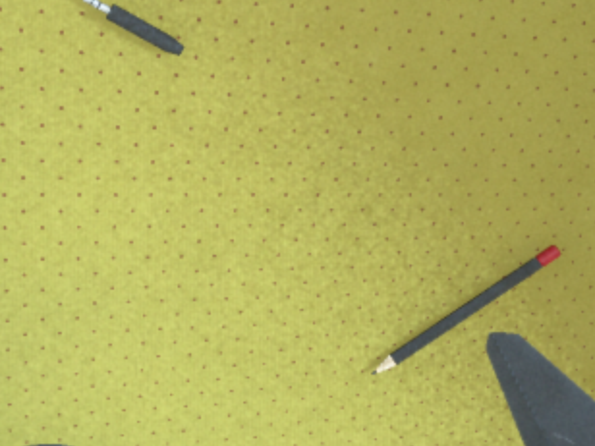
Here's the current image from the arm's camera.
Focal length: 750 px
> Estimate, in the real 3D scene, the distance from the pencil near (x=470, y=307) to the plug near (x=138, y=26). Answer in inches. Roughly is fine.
Roughly 11 in.
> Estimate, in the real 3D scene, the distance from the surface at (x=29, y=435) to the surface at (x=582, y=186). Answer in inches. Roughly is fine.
Roughly 14 in.
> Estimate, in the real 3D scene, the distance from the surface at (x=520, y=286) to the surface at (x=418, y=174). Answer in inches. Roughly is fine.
Roughly 5 in.
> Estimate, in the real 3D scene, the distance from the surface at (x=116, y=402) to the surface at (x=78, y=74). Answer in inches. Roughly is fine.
Roughly 8 in.
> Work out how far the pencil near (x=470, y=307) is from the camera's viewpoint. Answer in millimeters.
Looks like 480 mm.
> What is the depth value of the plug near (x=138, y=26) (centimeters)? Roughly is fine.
Approximately 35 cm.
